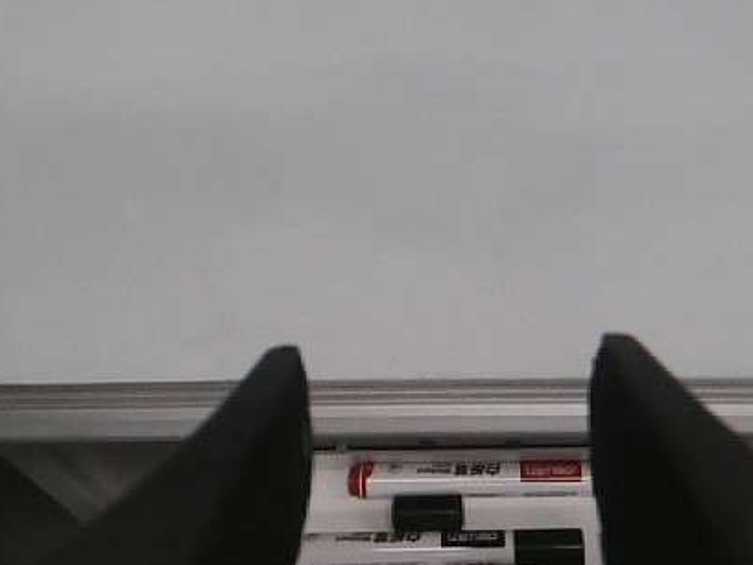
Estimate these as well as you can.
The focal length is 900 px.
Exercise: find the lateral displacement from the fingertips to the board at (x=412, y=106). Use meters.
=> Roughly 0.011 meters to the left for the board at (x=412, y=106).
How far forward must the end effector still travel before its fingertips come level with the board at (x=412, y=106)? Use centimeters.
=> About 15.3 centimeters.
